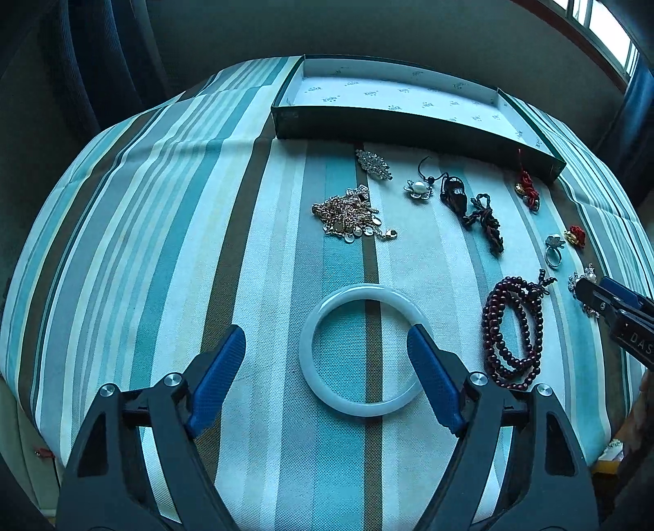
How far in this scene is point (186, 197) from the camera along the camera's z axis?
18.0 centimetres

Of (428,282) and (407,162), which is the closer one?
(428,282)

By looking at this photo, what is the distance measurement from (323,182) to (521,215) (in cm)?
17.9

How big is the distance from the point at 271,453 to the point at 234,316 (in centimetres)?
7.8

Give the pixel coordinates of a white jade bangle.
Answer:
(359, 410)

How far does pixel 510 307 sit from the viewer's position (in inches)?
5.28

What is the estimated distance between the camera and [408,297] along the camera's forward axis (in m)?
0.139

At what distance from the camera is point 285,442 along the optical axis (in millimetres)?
100

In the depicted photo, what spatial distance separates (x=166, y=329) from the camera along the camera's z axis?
127 mm

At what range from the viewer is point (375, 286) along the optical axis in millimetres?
136

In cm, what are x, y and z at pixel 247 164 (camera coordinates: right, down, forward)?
(-6.8, -8.6, 19.6)

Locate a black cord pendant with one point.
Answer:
(455, 195)

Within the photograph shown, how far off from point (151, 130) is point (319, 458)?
0.406 metres

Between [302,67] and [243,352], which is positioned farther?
[302,67]

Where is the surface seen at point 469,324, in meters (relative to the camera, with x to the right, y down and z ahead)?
(0.085, 0.036, 0.130)

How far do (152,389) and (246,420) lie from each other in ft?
0.199

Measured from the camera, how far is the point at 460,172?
196 mm

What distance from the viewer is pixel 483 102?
0.298 meters

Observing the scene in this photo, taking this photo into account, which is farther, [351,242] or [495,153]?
[495,153]
